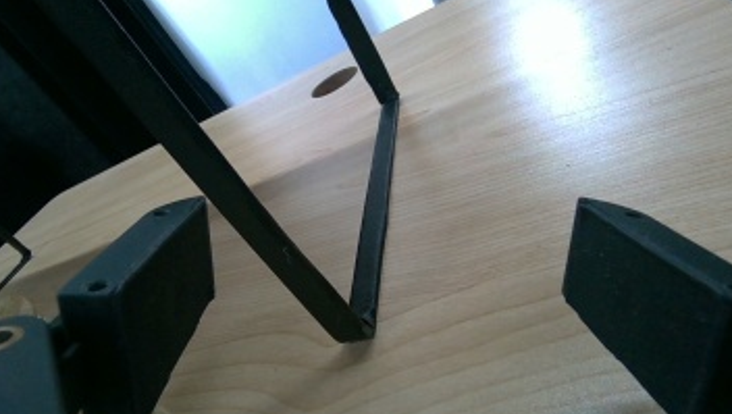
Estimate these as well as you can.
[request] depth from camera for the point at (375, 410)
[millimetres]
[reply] approximately 145 mm
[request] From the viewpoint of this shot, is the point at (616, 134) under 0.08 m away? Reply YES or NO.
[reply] NO
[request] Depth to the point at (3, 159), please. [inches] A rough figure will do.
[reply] approximately 52 in
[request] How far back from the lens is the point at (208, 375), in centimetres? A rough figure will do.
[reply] approximately 20 cm
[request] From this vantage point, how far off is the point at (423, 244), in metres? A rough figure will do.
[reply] approximately 0.19 m
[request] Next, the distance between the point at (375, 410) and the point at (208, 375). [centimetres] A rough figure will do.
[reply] approximately 9 cm
